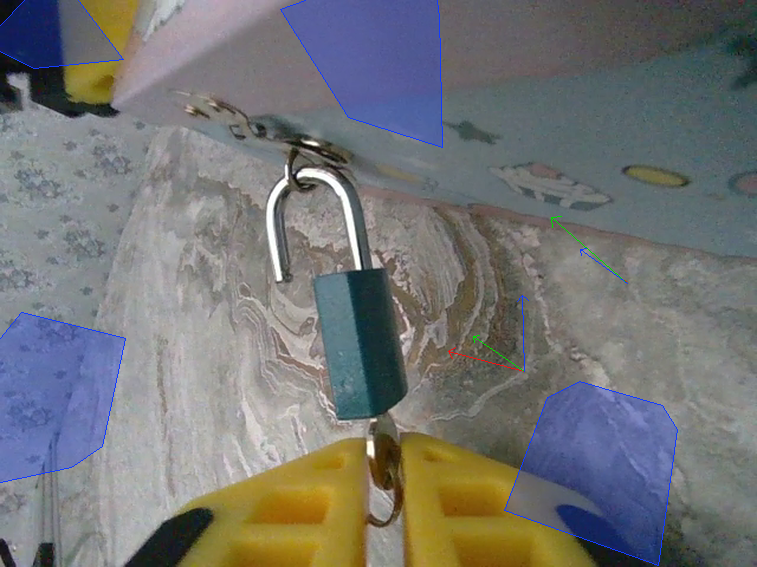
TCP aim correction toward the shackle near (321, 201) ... 2.4 cm to the left / 2.4 cm up.
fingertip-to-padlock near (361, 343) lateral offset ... 0.4 cm to the left.
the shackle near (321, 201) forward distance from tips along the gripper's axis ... 10.8 cm.
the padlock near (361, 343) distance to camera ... 8.3 cm.
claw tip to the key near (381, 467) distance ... 0.9 cm.
